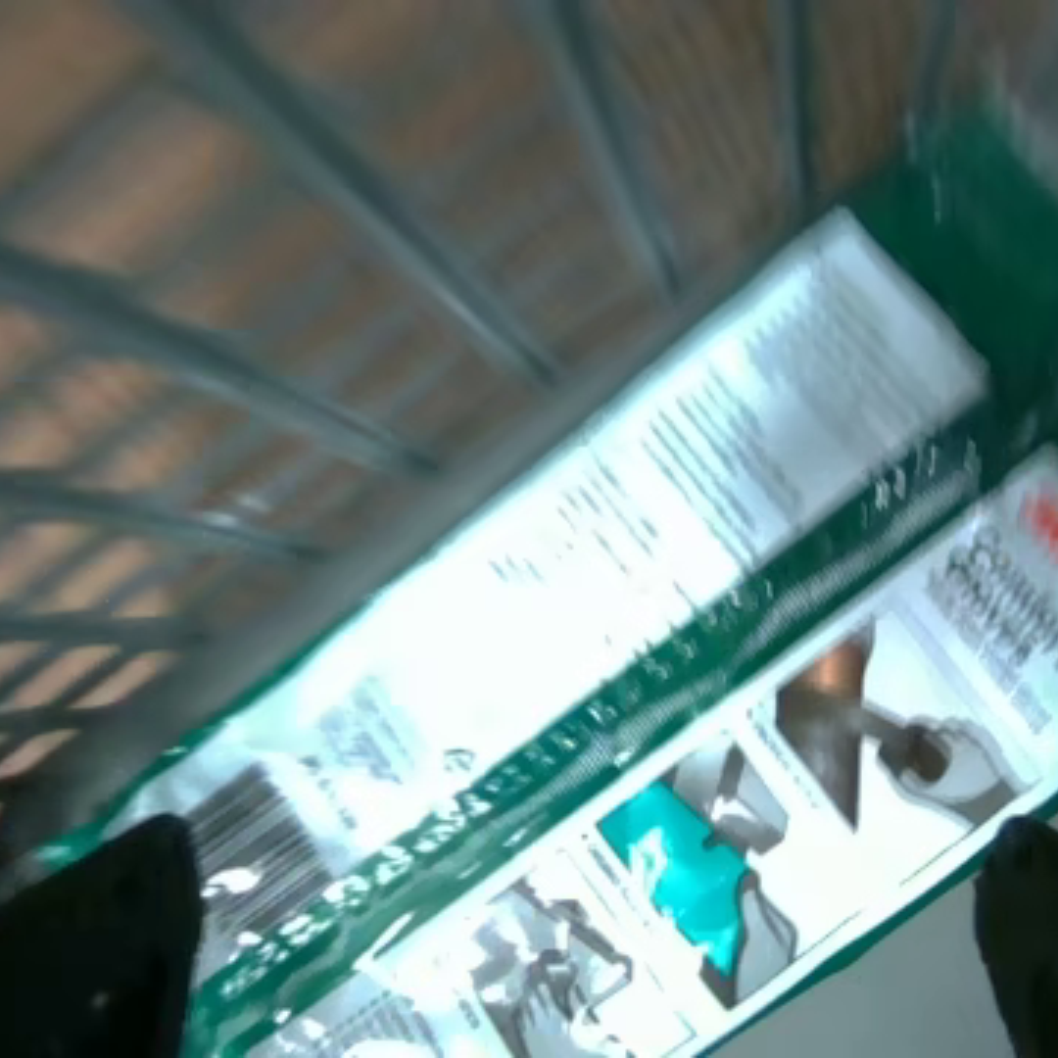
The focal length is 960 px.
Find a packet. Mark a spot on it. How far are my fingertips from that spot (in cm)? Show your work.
Where the fingertips would meet: pixel (578, 867), depth ≈ 9.5 cm
Packet: pixel (903, 556), depth ≈ 21.4 cm
Ahead = object depth - fingertip depth = 21.4 - 9.5 = 11.9 cm
Right of the fingertips ≈ 7.2 cm
Down from the fingertips ≈ -2.8 cm
Straight-line distance = √(ahead² + right² + down²) = √(11.9² + 7.2² + (-2.8)²) = 14.2 cm
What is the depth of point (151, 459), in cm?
15.8
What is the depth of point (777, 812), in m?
0.215
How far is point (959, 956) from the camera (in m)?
0.210
